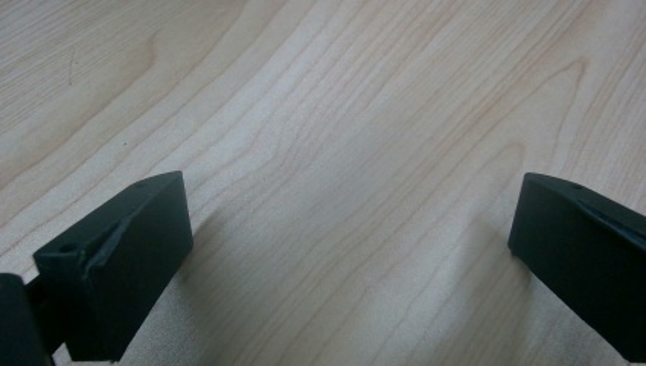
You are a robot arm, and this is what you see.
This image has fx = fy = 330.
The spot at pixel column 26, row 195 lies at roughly 12 centimeters from the camera.
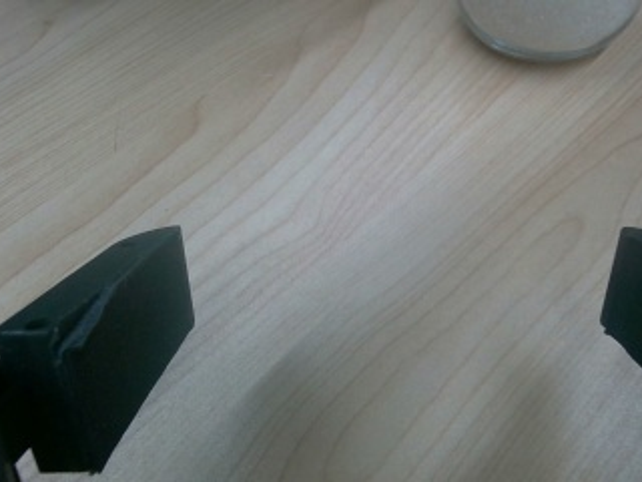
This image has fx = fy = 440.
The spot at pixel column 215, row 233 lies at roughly 19 centimeters from the camera.
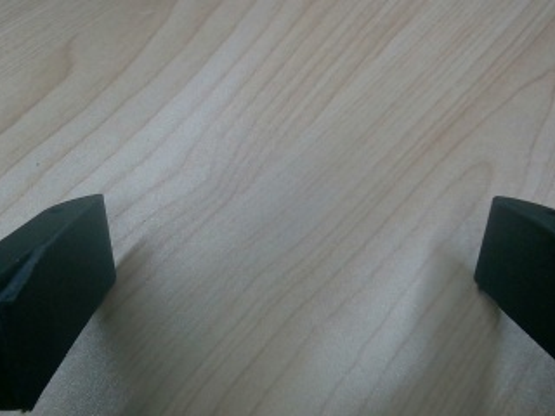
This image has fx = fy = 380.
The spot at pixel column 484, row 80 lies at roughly 14 centimeters from the camera.
